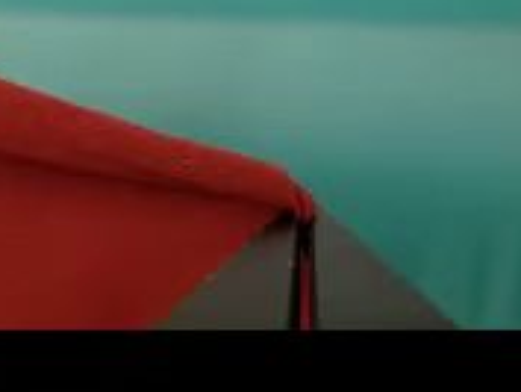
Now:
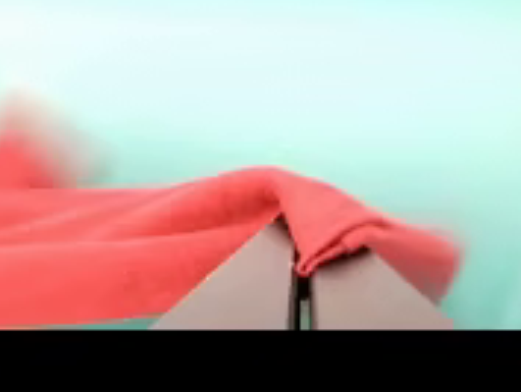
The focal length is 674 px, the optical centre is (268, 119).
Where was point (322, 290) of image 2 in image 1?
moved
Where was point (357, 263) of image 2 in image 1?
on the gripper
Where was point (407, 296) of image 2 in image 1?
on the gripper
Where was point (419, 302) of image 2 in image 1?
on the gripper
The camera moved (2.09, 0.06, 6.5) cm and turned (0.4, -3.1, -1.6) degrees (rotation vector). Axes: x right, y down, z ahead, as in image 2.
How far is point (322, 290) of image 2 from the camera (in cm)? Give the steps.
Match in image 1: it moved, so can't triangulate
Depth by eye ~ 12.6 cm
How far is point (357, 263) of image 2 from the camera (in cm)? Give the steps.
Match in image 1: it moves with the camera, so can't triangulate
Depth by eye ~ 13.5 cm
